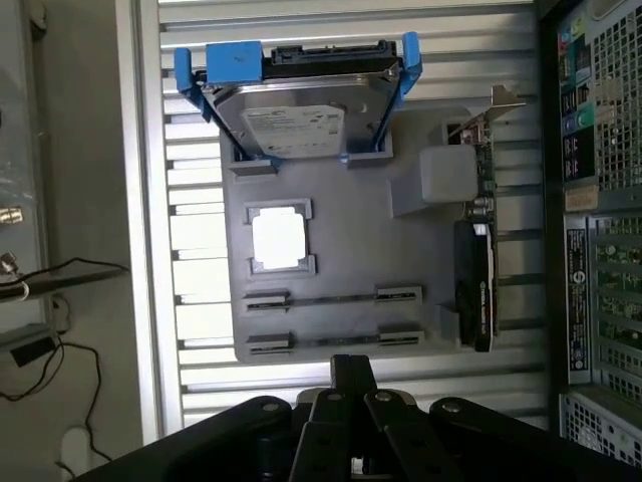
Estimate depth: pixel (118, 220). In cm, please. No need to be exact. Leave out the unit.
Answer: 116
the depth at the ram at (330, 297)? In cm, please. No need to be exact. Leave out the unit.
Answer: 34
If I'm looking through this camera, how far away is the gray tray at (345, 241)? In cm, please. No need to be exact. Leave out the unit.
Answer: 34
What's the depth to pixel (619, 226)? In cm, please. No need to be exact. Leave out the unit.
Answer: 29
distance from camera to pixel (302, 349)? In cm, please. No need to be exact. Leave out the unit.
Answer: 34
